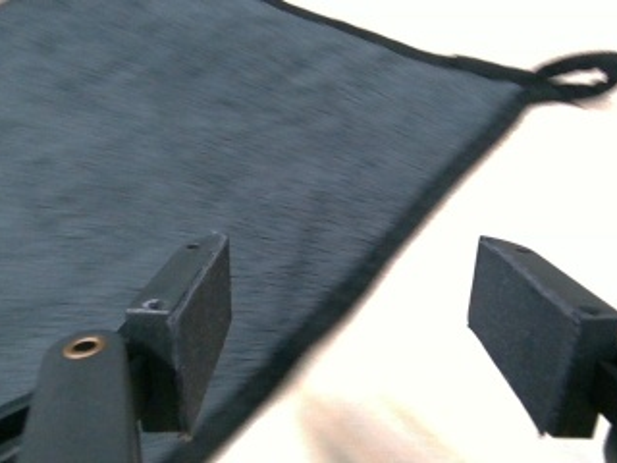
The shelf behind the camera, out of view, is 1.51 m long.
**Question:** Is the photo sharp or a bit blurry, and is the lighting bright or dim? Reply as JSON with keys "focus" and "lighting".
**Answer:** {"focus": "a bit blurry", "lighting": "bright"}

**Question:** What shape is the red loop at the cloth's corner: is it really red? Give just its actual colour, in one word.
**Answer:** Black

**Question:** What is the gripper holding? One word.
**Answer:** Nothing

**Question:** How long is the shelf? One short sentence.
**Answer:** The shelf is 1.51 m long.

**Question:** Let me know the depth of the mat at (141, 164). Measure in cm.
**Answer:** 19.9 centimeters

